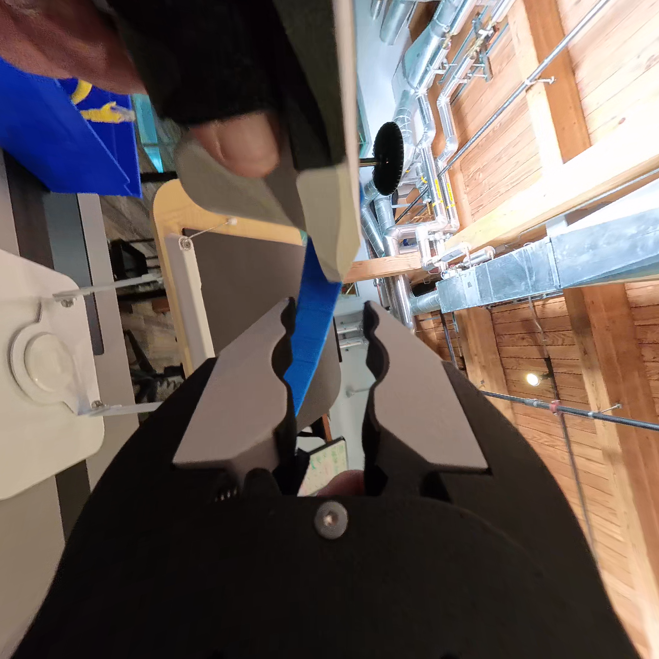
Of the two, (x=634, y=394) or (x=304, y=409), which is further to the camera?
(x=634, y=394)

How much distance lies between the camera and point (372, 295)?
4.293 m

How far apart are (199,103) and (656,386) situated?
9.819 ft

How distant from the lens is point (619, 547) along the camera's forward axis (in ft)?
7.723

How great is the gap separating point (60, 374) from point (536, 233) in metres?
2.859

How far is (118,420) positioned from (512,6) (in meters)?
3.468

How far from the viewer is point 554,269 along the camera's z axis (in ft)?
5.237

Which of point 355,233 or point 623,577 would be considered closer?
point 355,233

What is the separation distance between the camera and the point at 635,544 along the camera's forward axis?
189.6 centimetres

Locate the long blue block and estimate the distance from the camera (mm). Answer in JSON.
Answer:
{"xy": [310, 342], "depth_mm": 149}

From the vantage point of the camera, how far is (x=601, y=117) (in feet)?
6.332

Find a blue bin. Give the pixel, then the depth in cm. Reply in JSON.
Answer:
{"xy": [53, 142], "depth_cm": 30.0}

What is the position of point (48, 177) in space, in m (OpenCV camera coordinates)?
(-0.347, -0.188, 0.342)

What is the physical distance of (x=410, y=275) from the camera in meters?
3.677

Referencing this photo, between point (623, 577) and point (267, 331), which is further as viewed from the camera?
point (623, 577)

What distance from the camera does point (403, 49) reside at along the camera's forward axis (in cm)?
317.0

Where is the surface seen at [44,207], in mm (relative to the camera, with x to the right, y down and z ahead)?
(-360, -154, 349)

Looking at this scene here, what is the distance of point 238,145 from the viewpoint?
3.02 inches

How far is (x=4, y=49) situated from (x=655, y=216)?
1.844 metres
